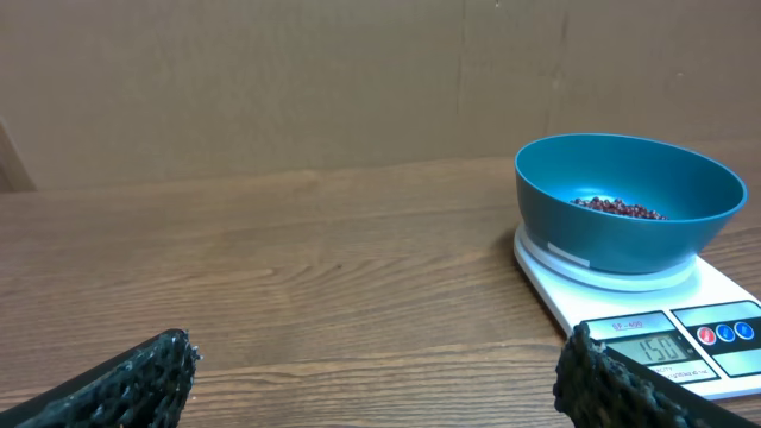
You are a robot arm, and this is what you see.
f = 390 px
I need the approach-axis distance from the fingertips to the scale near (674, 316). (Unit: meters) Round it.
approx. 0.15 m

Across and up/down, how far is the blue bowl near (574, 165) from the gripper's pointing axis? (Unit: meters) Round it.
0.20 m to the right, 0.06 m down

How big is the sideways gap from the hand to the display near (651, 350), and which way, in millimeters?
188 mm to the right

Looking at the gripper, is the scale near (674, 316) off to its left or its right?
right

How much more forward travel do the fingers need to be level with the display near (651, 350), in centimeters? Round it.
approx. 13 cm

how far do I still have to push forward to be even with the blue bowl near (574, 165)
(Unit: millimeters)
approx. 312 mm

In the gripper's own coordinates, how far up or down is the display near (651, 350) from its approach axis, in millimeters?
130 mm down

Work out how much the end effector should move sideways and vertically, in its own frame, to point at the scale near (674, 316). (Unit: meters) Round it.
0.22 m to the right, 0.12 m down

